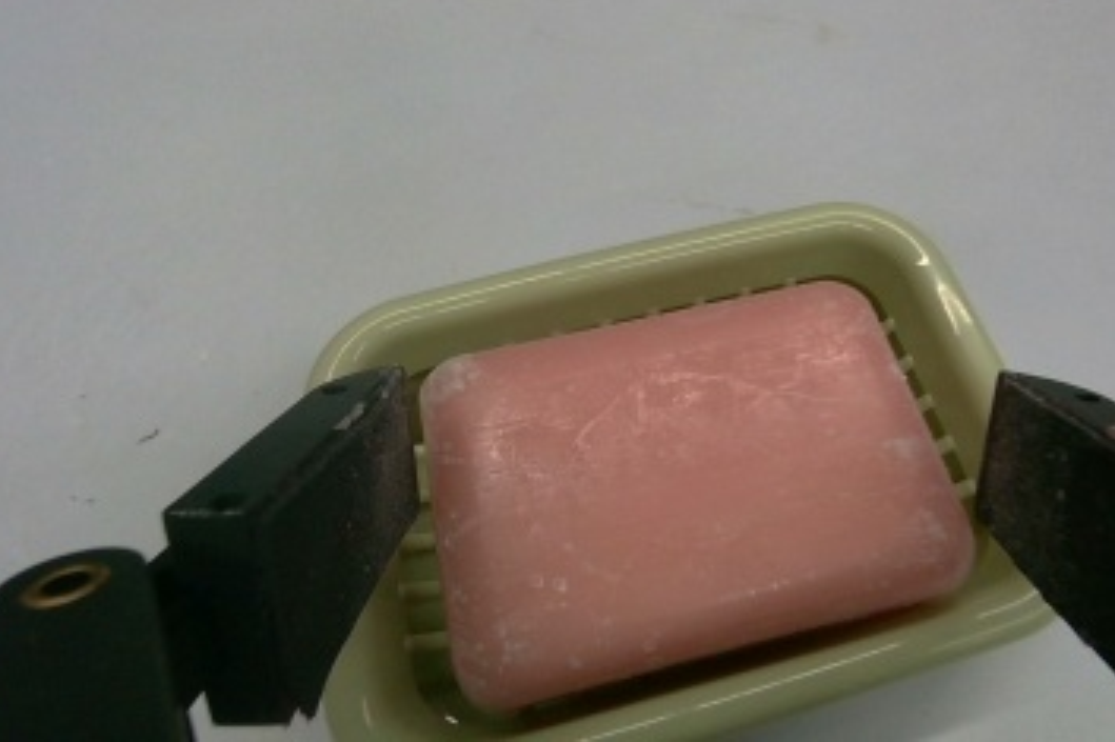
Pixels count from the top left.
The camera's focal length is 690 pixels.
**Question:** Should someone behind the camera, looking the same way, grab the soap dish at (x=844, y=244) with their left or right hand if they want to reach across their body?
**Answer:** left

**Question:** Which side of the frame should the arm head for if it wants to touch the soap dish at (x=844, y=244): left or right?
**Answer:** right

